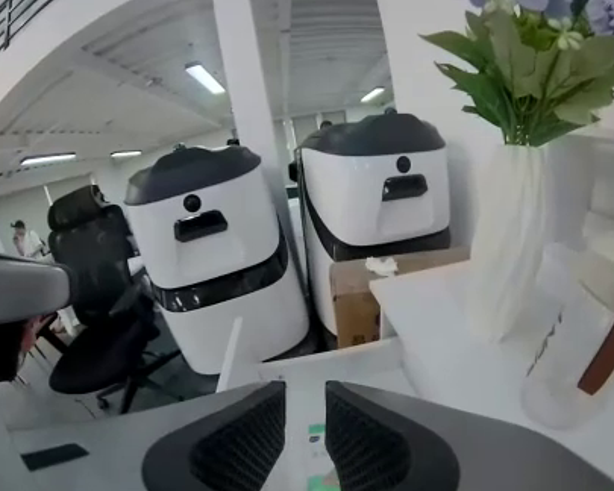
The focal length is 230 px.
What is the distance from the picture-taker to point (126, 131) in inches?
130.21

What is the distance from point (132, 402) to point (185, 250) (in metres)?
1.003

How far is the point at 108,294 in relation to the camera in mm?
855

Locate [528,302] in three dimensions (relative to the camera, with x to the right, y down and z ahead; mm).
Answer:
(229, 53, 175)

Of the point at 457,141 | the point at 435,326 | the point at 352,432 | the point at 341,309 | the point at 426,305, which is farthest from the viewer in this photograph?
the point at 457,141

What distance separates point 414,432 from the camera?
56 millimetres

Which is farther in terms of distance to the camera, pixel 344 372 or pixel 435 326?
pixel 344 372

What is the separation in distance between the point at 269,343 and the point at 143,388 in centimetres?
88.3

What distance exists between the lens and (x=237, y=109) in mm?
1194

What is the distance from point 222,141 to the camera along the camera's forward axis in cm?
399.4

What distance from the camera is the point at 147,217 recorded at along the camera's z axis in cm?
62.5

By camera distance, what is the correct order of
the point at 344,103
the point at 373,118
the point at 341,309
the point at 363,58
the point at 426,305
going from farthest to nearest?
the point at 344,103
the point at 363,58
the point at 373,118
the point at 341,309
the point at 426,305

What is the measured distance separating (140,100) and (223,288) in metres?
3.477

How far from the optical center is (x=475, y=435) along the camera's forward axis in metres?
0.048

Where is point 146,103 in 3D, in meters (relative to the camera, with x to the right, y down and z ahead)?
(-2.302, -2.084, 2.711)

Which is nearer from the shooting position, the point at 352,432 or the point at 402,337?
the point at 352,432

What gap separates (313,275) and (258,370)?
639 millimetres

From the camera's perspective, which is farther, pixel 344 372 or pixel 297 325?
pixel 297 325

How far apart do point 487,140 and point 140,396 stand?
196.4 cm

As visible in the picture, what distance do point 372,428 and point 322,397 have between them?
1.257ft

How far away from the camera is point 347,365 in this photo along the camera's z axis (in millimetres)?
392

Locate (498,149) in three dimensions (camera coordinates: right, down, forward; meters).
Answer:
(0.174, -0.093, 0.168)

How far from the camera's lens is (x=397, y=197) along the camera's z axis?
70.2cm
